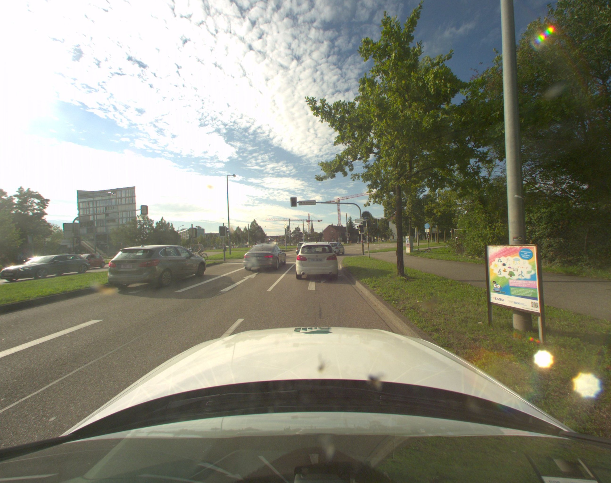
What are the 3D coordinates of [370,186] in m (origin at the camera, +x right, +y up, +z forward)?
(2.59, 2.25, 9.74)

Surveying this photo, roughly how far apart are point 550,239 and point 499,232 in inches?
80.0

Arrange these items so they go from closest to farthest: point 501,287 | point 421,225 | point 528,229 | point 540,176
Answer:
point 501,287
point 540,176
point 528,229
point 421,225

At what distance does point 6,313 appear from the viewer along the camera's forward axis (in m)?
5.47

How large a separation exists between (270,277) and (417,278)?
5928 mm

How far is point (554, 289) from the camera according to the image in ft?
17.4

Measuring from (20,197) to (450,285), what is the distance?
76298 millimetres

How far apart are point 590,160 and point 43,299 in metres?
16.3

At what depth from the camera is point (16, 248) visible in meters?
25.4

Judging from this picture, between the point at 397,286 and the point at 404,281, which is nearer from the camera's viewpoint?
the point at 397,286

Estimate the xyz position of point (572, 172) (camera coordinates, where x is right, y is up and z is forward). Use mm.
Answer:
(7702, 1957, 6698)

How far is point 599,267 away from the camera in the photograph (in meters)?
6.51

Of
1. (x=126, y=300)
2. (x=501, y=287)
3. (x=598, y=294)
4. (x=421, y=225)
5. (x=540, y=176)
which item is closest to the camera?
(x=501, y=287)

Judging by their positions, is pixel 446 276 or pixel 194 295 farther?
pixel 446 276

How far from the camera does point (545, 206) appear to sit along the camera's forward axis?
8.16 m

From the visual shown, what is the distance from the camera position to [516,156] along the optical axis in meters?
3.30

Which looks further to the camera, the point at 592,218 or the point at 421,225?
the point at 421,225

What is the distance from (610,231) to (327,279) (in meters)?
8.32

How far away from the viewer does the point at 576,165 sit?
7.14 meters

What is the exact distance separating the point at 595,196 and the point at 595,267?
2093mm

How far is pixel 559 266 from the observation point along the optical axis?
23.8 ft

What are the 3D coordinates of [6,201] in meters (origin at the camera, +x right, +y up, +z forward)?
(-62.67, 7.82, 47.16)

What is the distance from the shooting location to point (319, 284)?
839 centimetres
